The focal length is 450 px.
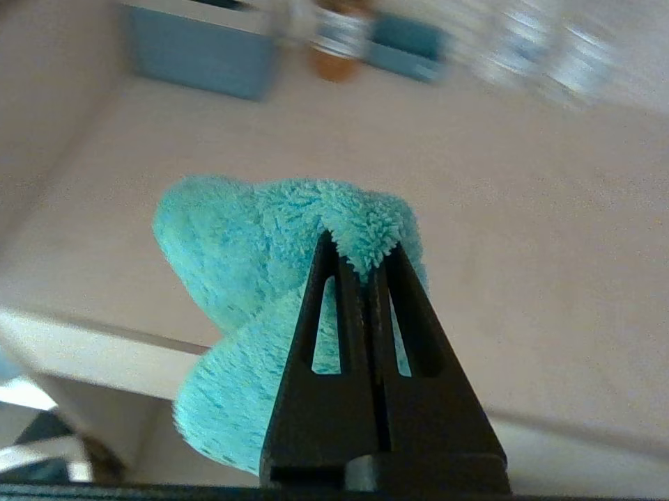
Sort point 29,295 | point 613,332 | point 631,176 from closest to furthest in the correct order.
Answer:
point 29,295 → point 613,332 → point 631,176

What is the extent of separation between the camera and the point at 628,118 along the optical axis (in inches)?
26.68

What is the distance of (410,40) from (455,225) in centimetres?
30.3

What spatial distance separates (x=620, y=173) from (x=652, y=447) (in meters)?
0.35

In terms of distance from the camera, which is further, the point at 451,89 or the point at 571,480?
the point at 451,89

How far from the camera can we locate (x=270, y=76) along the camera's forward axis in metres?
0.56

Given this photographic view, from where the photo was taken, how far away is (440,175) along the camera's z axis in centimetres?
52.0

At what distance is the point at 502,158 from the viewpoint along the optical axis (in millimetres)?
561

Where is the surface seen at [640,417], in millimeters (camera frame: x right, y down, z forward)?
(259, 142, 388)

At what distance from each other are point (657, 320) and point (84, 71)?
625 mm

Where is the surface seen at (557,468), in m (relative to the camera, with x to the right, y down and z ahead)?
(0.214, 0.210, 0.437)

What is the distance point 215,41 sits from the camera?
0.48 m

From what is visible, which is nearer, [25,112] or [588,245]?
[25,112]

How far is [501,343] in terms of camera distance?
40.4 centimetres

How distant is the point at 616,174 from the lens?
1.929ft

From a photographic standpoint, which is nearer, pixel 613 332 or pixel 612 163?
pixel 613 332

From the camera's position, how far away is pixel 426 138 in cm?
55.7

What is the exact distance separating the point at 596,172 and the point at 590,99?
17.5cm

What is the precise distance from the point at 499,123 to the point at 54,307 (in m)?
0.55

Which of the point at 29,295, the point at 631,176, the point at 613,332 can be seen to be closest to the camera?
the point at 29,295

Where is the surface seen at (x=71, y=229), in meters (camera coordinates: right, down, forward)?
(-0.236, -0.019, 0.395)

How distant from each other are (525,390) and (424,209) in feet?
0.66

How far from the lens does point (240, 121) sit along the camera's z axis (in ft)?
1.69
